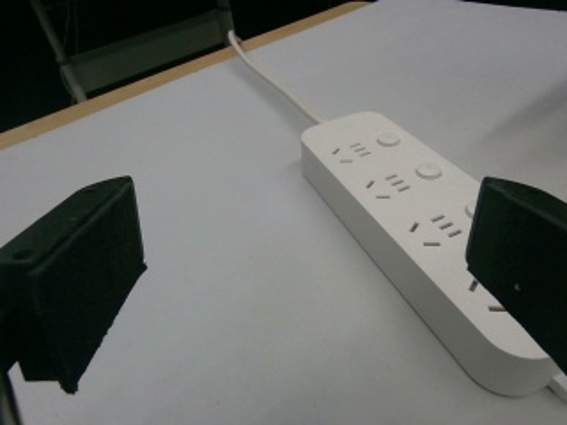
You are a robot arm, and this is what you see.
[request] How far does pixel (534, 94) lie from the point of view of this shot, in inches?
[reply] Roughly 13.9 inches
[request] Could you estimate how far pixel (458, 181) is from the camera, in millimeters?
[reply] Roughly 225 millimeters
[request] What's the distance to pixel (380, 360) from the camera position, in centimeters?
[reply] Roughly 18.2 centimeters
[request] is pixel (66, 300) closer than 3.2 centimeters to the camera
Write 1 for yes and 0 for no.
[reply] 0
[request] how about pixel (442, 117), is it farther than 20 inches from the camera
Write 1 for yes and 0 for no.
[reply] 0
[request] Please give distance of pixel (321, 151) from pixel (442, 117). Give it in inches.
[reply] Roughly 5.6 inches
